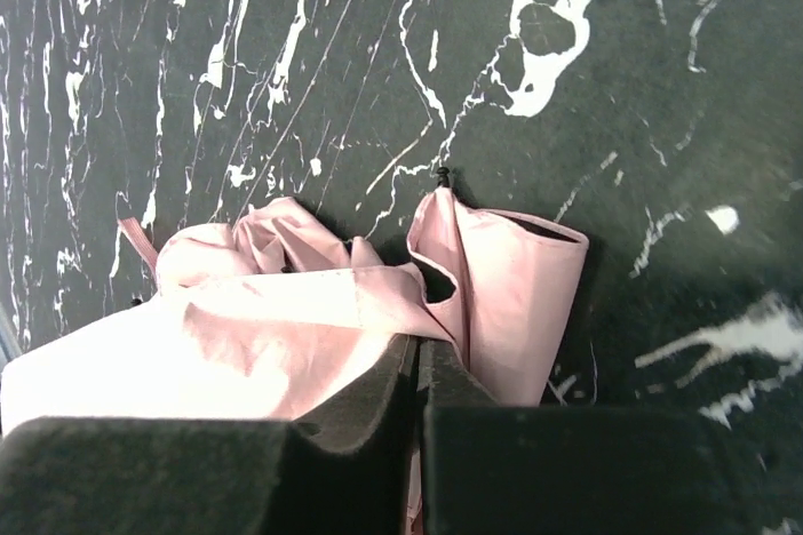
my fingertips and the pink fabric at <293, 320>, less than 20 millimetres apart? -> No.
